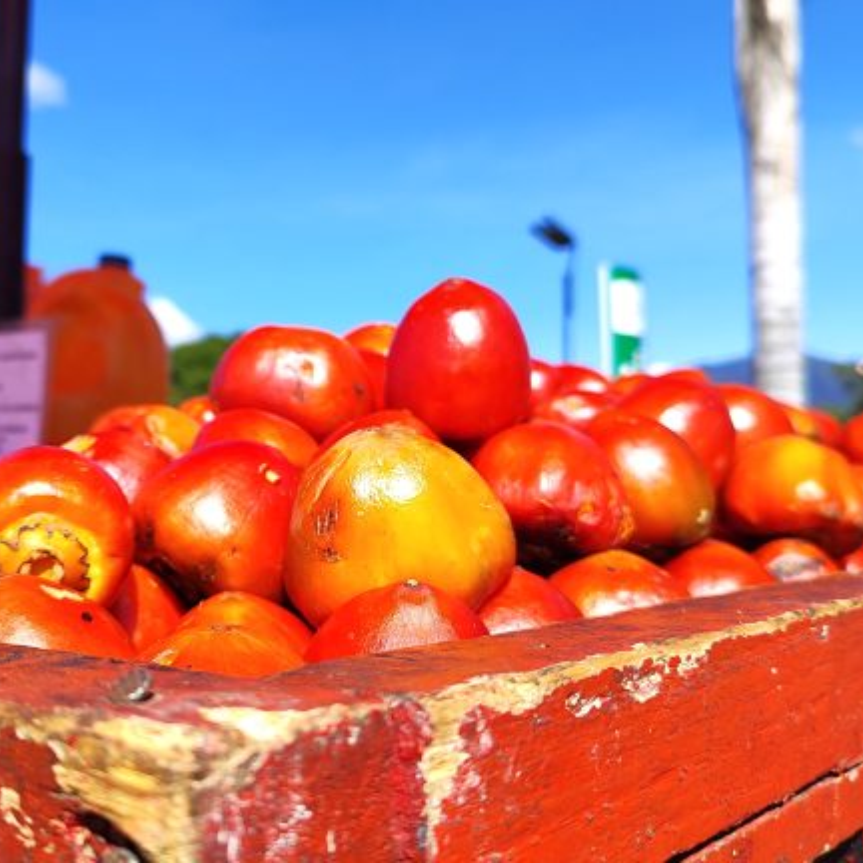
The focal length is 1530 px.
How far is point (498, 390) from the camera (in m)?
1.234
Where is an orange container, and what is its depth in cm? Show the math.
Pixel: (98, 346)
Edge pixels: (80, 432), (106, 256)
Size in pixels = sqrt((106 - 80)^2 + (432 - 256)^2) = 178 px
Physical size ≈ 20.0 cm
Distance = focal length * physical size / size in pixels = 1530 * 20.0 / 178 = 171.9 cm
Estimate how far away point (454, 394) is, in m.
1.220
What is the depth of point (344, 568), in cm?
103.5
